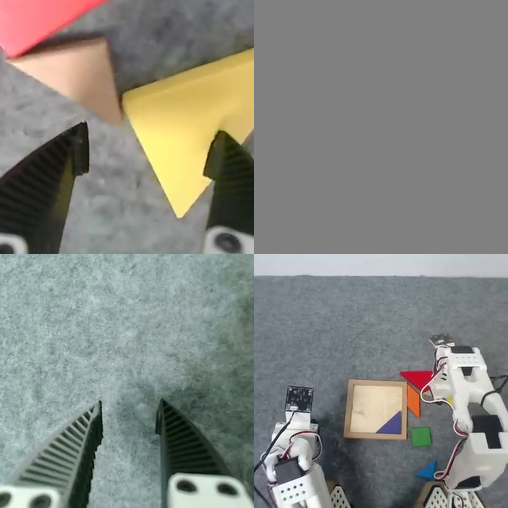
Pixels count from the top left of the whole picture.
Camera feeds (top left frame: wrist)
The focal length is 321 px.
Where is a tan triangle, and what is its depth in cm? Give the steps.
Position in the image: (75, 75)
Edges: (62, 95), (95, 38)
Span in pixels = √((95 − 62)² + (95 − 38)²) = 66 px
True span ≈ 2.4 cm
Depth = focal length × true span ÷ span in pixels = 321 × 2.4 ÷ 66 = 11.7 cm
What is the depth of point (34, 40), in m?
0.102
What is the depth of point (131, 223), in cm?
15.9
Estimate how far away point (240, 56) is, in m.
0.108
